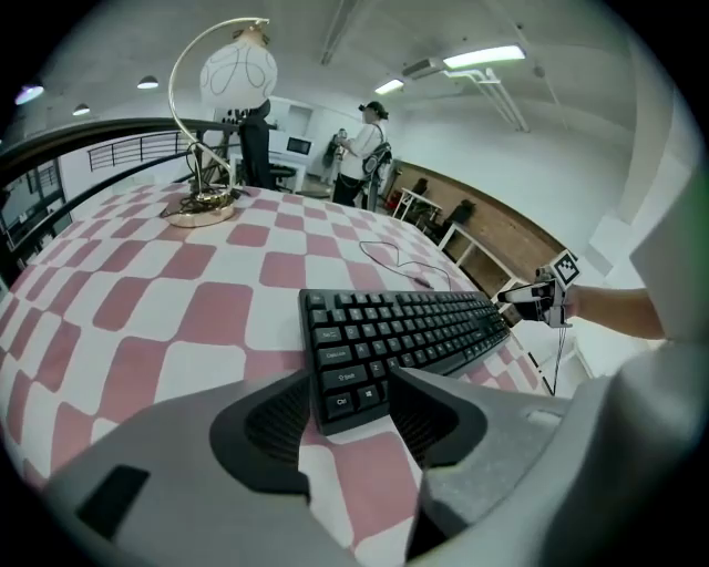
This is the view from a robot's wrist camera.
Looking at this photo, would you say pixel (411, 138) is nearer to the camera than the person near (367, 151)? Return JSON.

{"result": false}

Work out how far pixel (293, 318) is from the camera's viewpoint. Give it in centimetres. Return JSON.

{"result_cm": 19.1}

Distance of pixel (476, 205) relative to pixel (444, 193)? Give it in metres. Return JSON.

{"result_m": 0.885}

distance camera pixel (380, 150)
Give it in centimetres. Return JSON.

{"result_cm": 153.3}

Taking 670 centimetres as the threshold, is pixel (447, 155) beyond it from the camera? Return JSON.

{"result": false}

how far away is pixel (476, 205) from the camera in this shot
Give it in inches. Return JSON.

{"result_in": 101.6}

